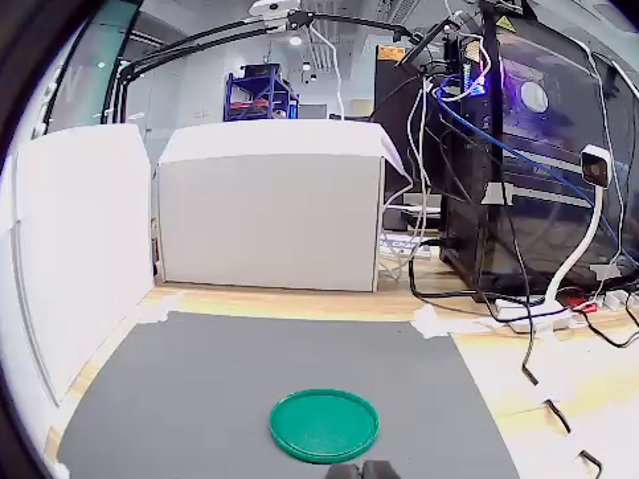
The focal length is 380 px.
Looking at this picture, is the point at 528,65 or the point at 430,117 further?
the point at 430,117

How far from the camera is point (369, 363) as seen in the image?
350mm

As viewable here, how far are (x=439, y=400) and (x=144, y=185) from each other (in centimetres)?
48.5

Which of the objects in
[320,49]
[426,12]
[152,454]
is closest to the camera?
[152,454]

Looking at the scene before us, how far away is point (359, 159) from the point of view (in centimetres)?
47.4

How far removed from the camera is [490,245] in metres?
0.466

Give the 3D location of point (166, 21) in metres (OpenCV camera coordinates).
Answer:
(-1.789, -2.436, 2.623)

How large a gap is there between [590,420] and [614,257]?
0.394 metres

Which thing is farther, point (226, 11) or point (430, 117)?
point (226, 11)

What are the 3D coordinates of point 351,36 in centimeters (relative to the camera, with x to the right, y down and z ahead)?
(35.0, -296.0, 447.8)

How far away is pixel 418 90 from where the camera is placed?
0.578 metres

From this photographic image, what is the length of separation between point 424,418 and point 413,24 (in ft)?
15.048

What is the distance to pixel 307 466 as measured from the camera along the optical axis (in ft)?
0.708

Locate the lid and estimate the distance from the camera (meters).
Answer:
[324,425], 0.259 meters

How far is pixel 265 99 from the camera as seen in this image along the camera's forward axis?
13.995 ft

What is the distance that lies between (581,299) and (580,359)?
195 mm

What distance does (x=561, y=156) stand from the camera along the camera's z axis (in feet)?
1.360

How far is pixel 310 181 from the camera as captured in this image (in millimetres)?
489
